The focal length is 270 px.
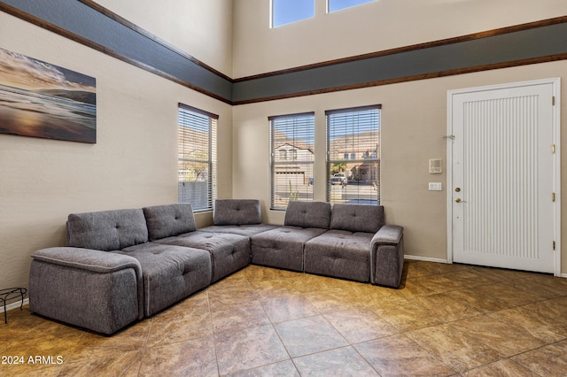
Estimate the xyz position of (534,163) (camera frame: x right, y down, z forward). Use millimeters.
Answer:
(3089, -311, 3309)

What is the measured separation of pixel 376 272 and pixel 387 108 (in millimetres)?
2438

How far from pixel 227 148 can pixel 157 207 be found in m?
1.98

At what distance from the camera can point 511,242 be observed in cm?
343

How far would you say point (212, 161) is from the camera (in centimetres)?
476

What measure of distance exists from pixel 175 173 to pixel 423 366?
3639 mm

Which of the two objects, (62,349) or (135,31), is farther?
(135,31)

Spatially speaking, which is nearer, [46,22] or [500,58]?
[46,22]

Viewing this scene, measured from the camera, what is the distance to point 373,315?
7.61 ft

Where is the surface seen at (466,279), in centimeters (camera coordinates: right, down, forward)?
(214, 106, 315)

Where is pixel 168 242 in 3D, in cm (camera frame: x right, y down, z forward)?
(-137, 64, 321)

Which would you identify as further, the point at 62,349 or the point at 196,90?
the point at 196,90

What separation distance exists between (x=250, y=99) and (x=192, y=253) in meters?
3.27

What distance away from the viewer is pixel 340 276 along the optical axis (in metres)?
3.17

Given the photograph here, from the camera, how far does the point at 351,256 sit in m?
3.12

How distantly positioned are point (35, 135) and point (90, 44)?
1166 millimetres

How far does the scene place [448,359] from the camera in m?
1.73

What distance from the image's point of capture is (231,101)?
17.1 feet

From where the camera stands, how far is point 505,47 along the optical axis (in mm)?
3441

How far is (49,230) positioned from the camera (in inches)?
103

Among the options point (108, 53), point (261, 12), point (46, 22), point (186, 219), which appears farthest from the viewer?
point (261, 12)

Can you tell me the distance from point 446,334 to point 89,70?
13.7 ft

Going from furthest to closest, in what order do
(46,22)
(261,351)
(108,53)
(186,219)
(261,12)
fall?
(261,12)
(186,219)
(108,53)
(46,22)
(261,351)
